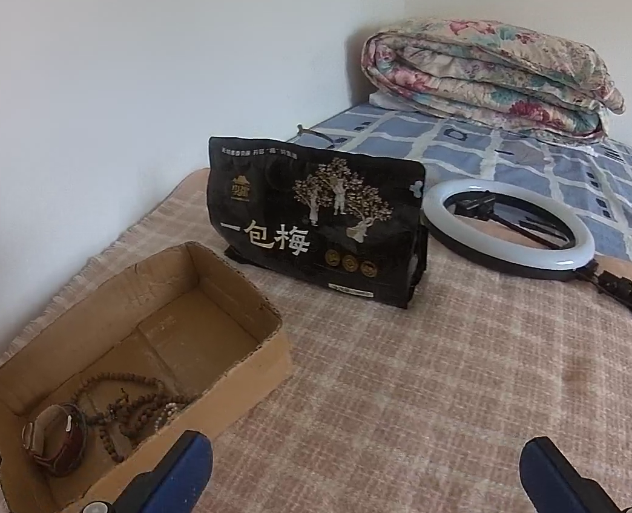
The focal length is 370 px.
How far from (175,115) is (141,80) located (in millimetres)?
97

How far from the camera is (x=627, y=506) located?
0.513ft

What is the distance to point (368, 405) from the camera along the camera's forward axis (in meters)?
0.269

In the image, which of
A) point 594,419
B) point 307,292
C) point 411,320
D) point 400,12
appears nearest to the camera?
point 594,419

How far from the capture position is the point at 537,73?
0.776 m

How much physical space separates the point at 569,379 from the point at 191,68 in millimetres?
680

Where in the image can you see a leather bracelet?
(57,438)

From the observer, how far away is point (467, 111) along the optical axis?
37.30 inches

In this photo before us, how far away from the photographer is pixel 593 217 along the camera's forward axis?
53.9cm

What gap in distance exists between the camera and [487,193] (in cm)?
52.6

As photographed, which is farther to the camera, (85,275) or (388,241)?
(85,275)

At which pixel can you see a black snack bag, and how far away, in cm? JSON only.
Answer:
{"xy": [318, 227], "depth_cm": 36.0}

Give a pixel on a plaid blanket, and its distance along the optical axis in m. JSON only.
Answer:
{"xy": [421, 390], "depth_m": 0.274}

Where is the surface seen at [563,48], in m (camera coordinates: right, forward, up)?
(0.608, 0.708, 0.594)

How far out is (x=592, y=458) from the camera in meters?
0.199

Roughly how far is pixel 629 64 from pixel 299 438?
1.603 metres

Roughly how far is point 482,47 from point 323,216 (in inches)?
31.81

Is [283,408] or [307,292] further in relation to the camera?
[307,292]

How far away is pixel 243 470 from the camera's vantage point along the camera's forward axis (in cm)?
23.2

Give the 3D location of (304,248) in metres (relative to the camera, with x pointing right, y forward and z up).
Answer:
(-0.012, 0.375, 0.008)
